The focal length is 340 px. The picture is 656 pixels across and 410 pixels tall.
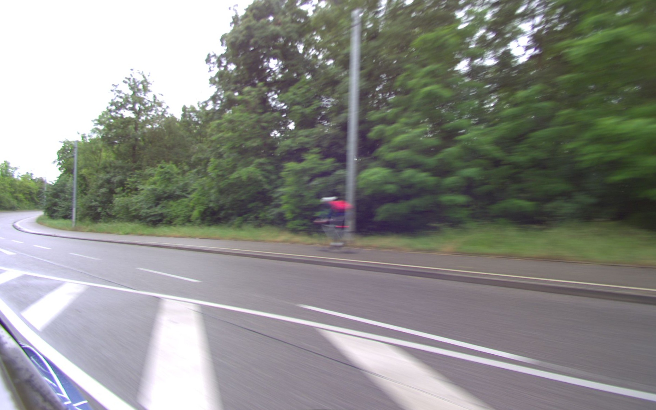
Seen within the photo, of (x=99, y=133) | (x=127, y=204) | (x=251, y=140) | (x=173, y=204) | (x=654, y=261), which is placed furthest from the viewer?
(x=99, y=133)

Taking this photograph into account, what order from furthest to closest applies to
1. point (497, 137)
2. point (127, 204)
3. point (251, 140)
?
point (127, 204) → point (251, 140) → point (497, 137)

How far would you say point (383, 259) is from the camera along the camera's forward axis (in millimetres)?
9073

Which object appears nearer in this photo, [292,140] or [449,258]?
[449,258]

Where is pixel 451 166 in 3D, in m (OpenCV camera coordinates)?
(4.39, -1.24, 11.65)

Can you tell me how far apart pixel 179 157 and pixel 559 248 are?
32.6m

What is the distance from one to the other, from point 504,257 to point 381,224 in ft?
17.4

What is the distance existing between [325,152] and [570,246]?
36.6 feet

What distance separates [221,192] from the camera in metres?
20.8

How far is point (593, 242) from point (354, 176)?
7348 mm

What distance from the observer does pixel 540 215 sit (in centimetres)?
1194

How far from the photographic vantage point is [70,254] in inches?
524

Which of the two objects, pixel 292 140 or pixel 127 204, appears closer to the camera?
pixel 292 140

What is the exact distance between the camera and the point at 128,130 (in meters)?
41.4

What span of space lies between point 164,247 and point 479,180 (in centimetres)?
1231

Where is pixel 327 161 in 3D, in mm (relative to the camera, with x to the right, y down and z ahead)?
(181, -1789, 14752)

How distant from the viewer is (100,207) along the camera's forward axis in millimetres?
34325

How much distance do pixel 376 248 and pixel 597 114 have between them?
6928 millimetres

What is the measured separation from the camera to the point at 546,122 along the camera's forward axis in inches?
568

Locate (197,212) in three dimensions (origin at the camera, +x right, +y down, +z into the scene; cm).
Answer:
(-784, 52, 2140)

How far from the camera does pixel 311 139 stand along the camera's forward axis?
17124mm

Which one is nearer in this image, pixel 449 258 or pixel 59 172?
pixel 449 258

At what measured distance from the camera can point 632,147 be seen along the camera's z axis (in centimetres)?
799
